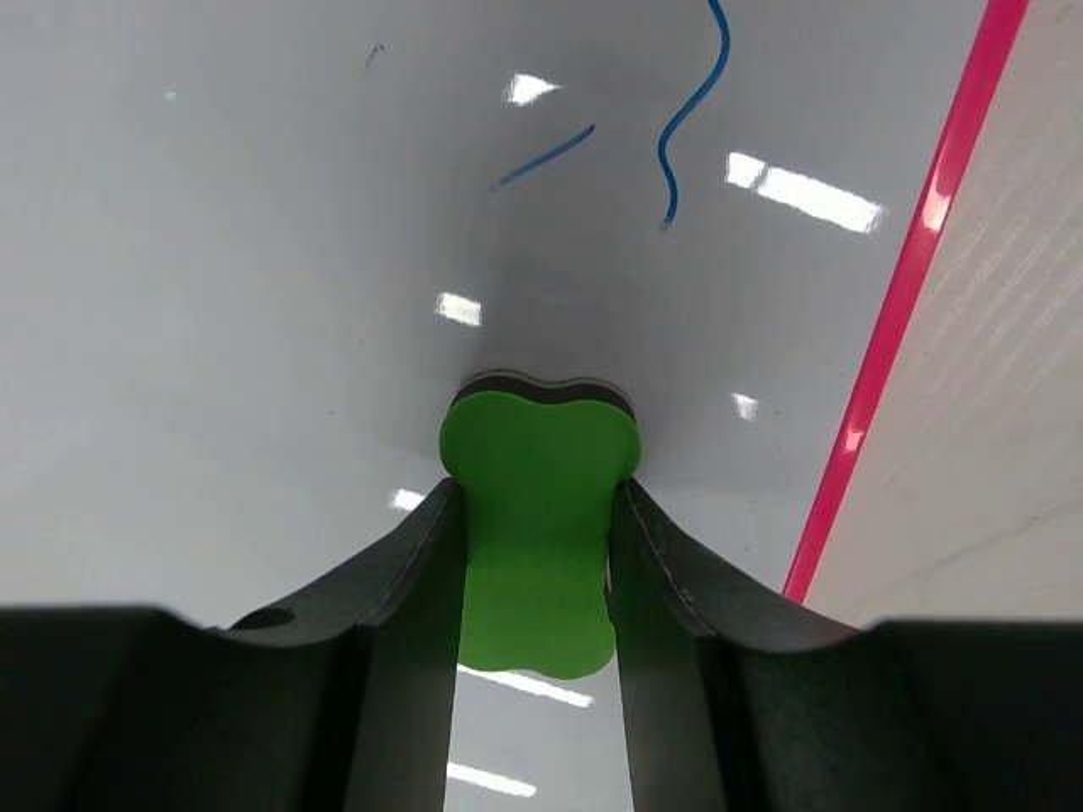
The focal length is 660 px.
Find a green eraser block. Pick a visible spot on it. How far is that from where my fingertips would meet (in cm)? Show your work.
Where the fingertips would meet: pixel (537, 493), depth ≈ 14.9 cm
Green eraser block: pixel (538, 455), depth ≈ 13.7 cm
Ahead = object depth - fingertip depth = 13.7 - 14.9 = -1.2 cm
Right of the fingertips ≈ 0.0 cm
Down from the fingertips ≈ -0.9 cm
Total distance = √(ahead² + right² + down²) = √((-1.2)² + 0.0² + (-0.9)²) = 1.5 cm
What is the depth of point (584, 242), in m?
0.132
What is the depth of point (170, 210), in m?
0.138
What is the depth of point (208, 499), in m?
0.177
